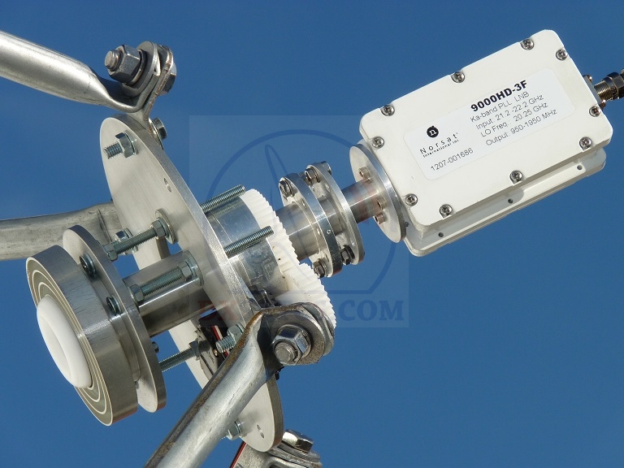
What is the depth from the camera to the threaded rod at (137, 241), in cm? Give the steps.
Opposite edges: (114, 249), (156, 231)
Real size across the line of sight: about 2.0 cm
Apparent size = sqrt((156 - 114)^2 + (249 - 231)^2) = 46 px
Focal length: about 6270 px
Depth = focal length * real size / apparent size = 6270 * 2.0 / 46 = 272.6 cm
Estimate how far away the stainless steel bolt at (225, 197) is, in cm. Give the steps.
Opposite edges: (201, 209), (245, 188)
Real size across the line of sight: about 2.1 cm
Apparent size = sqrt((245 - 201)^2 + (209 - 188)^2) = 49 px
Depth = focal length * real size / apparent size = 6270 * 2.1 / 49 = 268.7 cm
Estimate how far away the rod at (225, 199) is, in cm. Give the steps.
Opposite edges: (202, 209), (245, 188)
Real size across the line of sight: about 2.1 cm
Apparent size = sqrt((245 - 202)^2 + (209 - 188)^2) = 48 px
Depth = focal length * real size / apparent size = 6270 * 2.1 / 48 = 274.3 cm
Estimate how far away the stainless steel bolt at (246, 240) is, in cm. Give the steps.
Opposite edges: (225, 253), (272, 229)
Real size across the line of sight: about 2.3 cm
Apparent size = sqrt((272 - 225)^2 + (253 - 229)^2) = 53 px
Depth = focal length * real size / apparent size = 6270 * 2.3 / 53 = 272.1 cm
